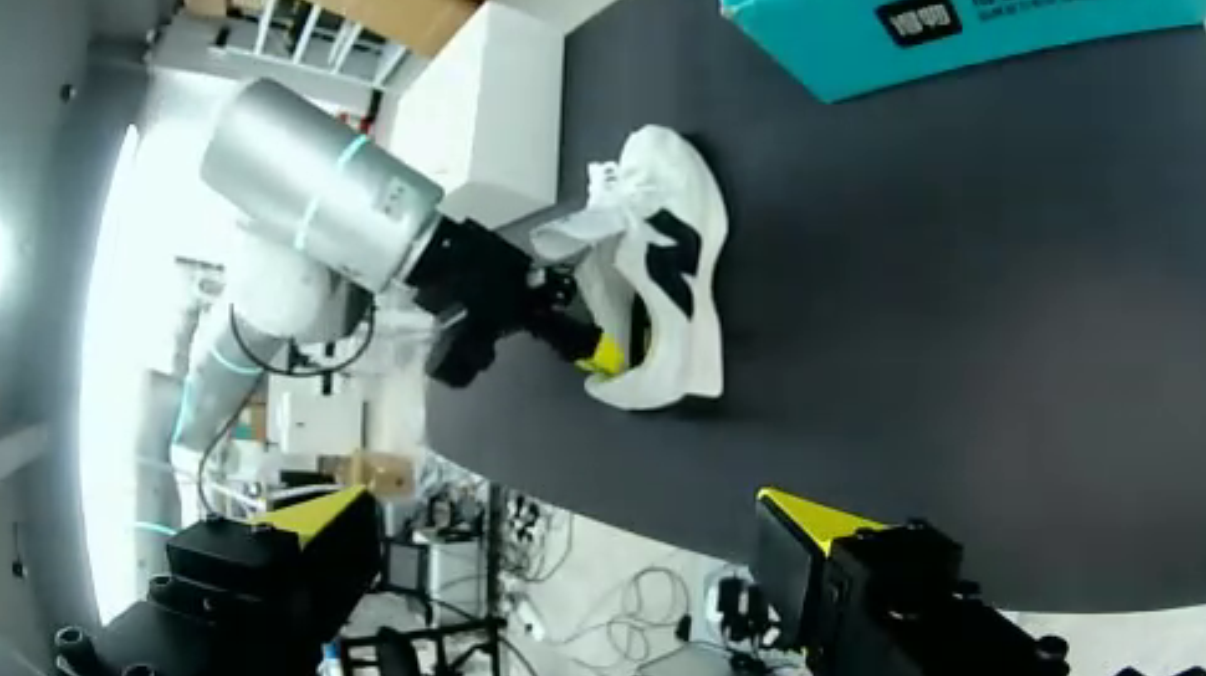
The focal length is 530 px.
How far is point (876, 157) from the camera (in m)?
0.37
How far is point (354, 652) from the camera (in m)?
2.17
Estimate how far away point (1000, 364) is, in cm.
27.3
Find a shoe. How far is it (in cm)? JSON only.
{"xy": [650, 224], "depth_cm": 46.8}
